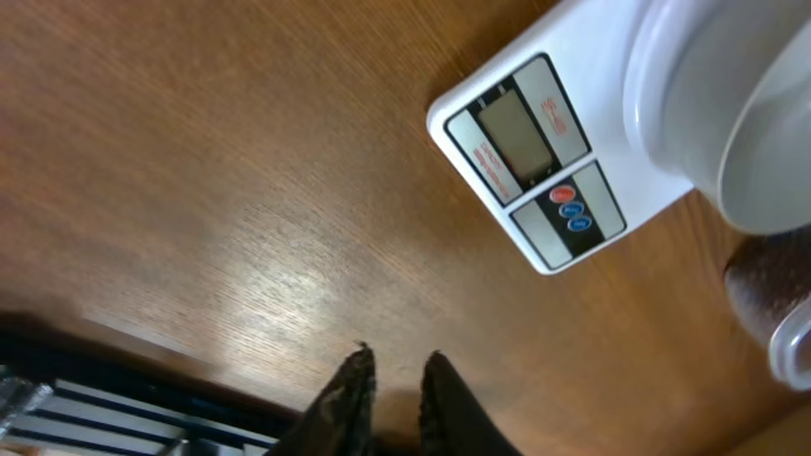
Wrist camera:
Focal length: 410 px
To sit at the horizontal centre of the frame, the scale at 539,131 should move left.
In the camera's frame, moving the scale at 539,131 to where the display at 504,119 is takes 0.7 in to the left, 0.1 in up and 0.3 in back.
